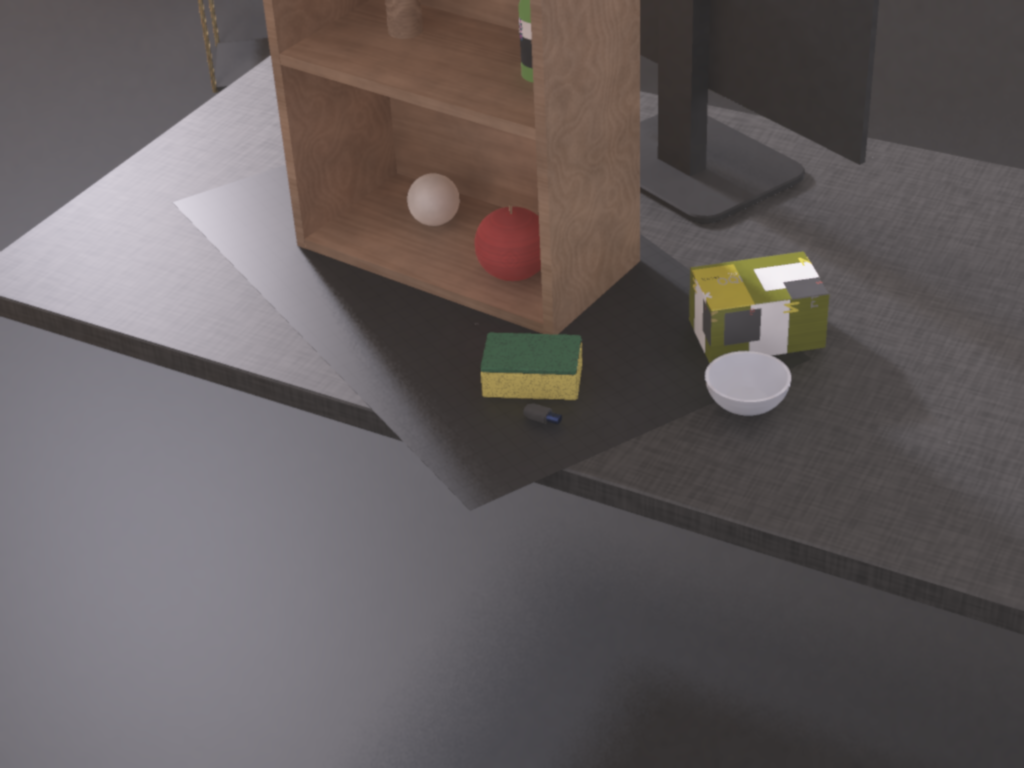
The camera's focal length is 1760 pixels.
Prompt: Which one is deeper in the image, the point at (29,731) or the sponge at (531,366)?
Response: The point at (29,731).

Prompt: dist the point at (281,724) to the ball at (433,199)? Answer in m. No need to be exact.
Response: 0.7 m.

Prompt: What is the Euclidean distance between the sponge at (531,366) and the bowl at (747,382)? Answer in m. No need to be exact.
Response: 0.2 m.

